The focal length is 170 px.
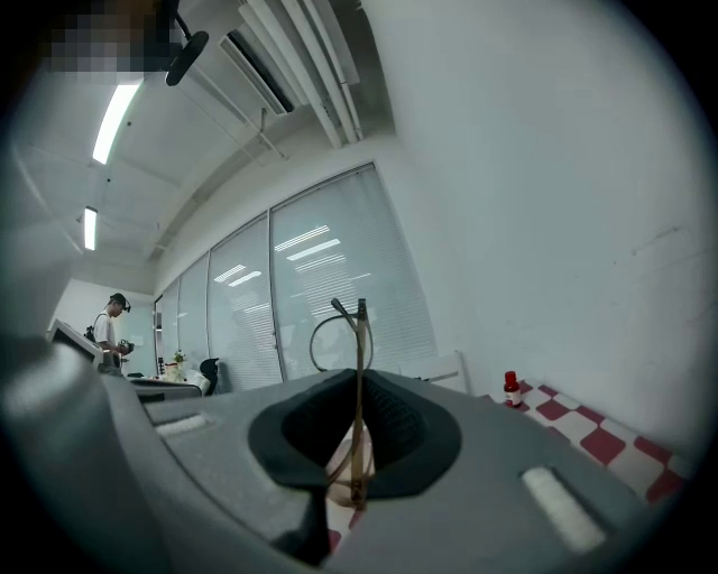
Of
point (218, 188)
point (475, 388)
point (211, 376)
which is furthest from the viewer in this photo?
point (218, 188)

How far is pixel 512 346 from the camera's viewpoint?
0.521m

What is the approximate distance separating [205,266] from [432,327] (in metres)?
2.557

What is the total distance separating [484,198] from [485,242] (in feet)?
0.579

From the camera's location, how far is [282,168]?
155.6cm

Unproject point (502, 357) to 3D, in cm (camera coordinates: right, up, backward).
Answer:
(63.6, -30.9, -60.0)

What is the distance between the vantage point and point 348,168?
1.275 metres

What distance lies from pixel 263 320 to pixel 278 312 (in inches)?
7.21

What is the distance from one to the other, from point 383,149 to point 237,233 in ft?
5.670

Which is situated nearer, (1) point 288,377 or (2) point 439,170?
(2) point 439,170

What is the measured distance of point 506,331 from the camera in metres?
0.554

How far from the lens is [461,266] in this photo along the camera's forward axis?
0.884 m

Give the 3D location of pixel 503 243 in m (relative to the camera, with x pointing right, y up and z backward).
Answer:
(0.495, 0.155, -0.476)

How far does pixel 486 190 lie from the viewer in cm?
46.6

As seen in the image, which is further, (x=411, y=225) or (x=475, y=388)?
(x=411, y=225)

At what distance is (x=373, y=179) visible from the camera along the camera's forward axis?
1.220m

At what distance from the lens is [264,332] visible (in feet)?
4.101

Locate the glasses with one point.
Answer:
(357,369)
